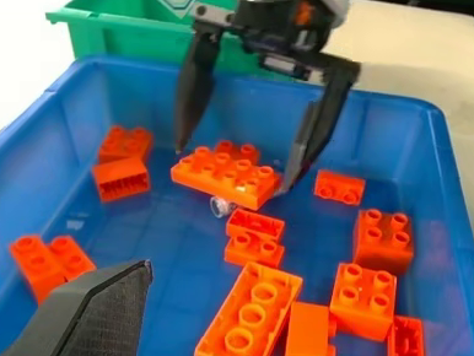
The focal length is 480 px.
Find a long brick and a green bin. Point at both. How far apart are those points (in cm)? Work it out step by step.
Long brick: at (226, 176), depth ≈ 28.0 cm
Green bin: at (103, 30), depth ≈ 31.9 cm
Offset in the image plane ≈ 13.4 cm
Depth offset = 31.9 - 28.0 = 3.9 cm
Total distance = √(offset in the image plane² + depth offset²) = √(13.4² + 3.9²) = 14.0 cm
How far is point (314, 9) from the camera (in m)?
0.260
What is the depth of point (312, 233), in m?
0.285
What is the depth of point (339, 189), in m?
0.304
